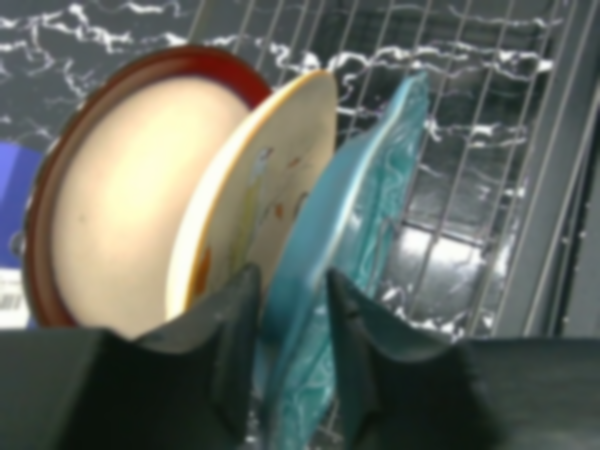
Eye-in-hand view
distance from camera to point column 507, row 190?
27.8 centimetres

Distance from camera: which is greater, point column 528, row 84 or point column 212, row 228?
Point column 528, row 84

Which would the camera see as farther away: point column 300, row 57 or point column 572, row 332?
Point column 300, row 57

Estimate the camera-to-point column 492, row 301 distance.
26.9 centimetres

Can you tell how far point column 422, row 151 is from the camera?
29.8 centimetres

